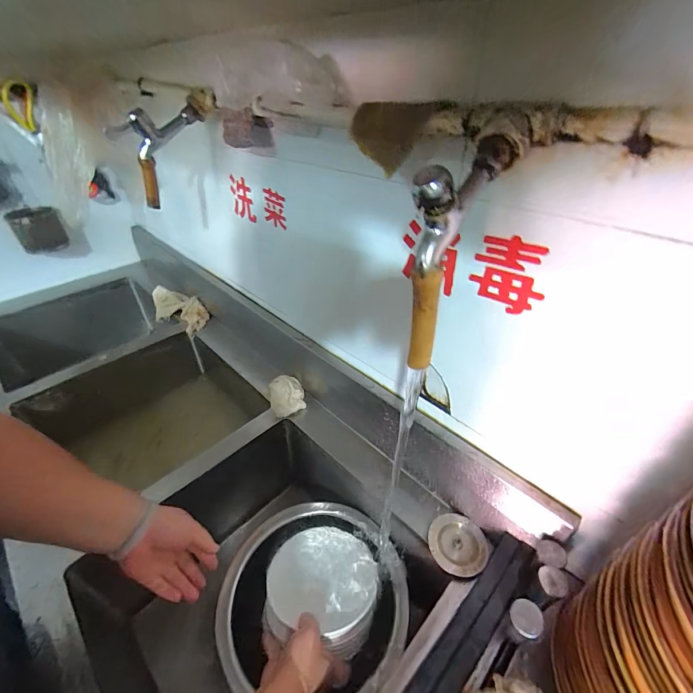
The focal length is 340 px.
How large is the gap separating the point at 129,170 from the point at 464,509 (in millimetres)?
1010

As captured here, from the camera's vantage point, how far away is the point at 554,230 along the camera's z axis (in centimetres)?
31.0

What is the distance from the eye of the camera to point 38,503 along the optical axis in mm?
358

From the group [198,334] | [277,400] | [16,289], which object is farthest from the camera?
[16,289]

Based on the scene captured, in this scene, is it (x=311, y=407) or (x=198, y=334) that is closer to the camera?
(x=311, y=407)

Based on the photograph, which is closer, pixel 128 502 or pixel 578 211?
pixel 578 211

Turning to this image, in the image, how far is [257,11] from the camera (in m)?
0.349

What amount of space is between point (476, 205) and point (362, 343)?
0.340 meters

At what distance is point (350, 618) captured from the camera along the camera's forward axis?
1.694 ft

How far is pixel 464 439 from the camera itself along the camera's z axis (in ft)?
1.642

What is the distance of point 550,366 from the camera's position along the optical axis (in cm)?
38.7

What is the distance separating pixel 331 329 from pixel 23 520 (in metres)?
0.491

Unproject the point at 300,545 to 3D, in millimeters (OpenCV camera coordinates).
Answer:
(-82, 354, 611)

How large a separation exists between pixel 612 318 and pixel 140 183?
0.994 m

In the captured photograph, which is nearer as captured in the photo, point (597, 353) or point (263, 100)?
point (597, 353)

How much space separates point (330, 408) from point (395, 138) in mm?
508

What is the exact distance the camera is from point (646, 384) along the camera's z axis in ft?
1.043

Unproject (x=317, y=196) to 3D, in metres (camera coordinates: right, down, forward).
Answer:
(-0.043, -0.225, 0.515)

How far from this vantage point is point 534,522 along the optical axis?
0.448 metres

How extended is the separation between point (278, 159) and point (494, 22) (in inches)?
13.49

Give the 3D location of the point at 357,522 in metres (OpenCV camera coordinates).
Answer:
(0.020, 0.325, 0.634)

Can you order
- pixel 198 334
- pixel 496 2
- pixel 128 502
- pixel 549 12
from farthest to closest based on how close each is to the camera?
1. pixel 198 334
2. pixel 128 502
3. pixel 549 12
4. pixel 496 2

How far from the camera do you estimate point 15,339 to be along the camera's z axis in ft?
3.442
